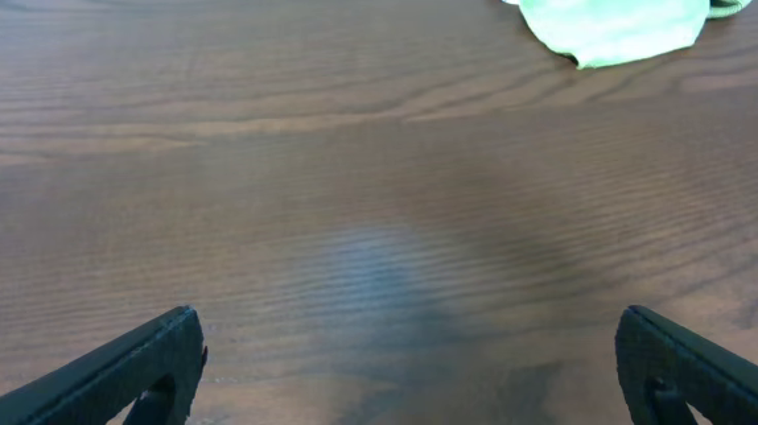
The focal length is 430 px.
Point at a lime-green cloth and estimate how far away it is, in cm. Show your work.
Location: (620, 4)
Endpoints: (520, 9), (741, 9)
Size in pixels = 741 − 520 = 221 px
Physical size ≈ 20.3 cm
Depth = focal length × physical size / size in pixels = 430 × 20.3 / 221 = 39.5 cm
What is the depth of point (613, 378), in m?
0.203
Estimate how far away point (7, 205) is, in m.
0.271
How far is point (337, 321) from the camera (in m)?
0.222
